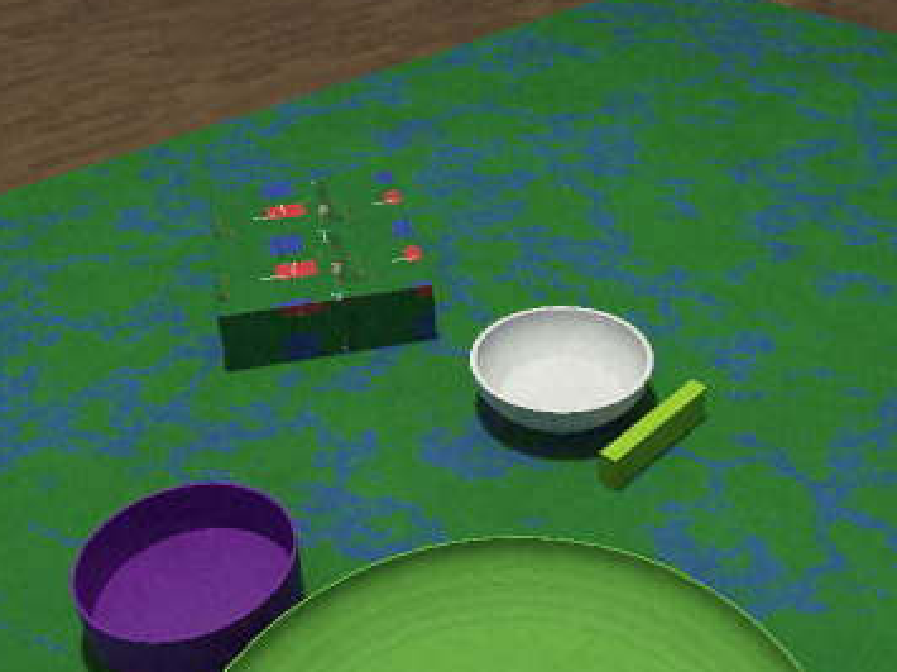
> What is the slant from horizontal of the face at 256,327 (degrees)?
90°
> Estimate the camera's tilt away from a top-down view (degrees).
56°
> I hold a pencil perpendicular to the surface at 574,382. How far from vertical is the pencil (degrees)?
0°
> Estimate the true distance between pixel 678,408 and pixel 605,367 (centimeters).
5.8 centimetres
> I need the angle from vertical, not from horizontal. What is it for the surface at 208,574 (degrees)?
90°
